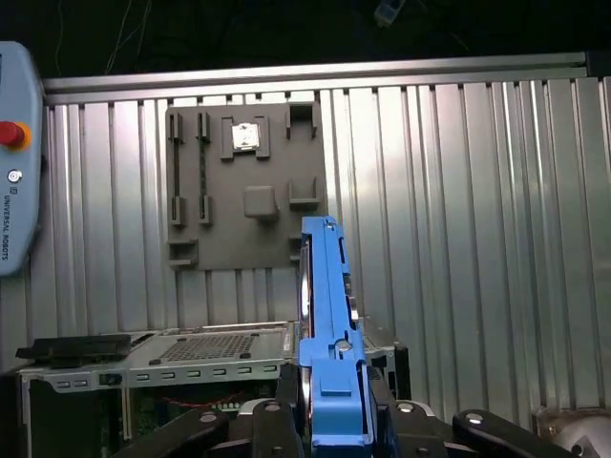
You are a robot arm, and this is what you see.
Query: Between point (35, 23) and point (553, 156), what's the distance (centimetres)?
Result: 173.7 cm.
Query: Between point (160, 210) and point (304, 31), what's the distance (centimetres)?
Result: 112.6 cm.
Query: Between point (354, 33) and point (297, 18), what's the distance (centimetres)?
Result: 21.6 cm.
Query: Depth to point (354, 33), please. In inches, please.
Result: 53.6 in.
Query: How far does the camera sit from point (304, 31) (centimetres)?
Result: 136.1 cm.
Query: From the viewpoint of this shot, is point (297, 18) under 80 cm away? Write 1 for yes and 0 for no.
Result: 0
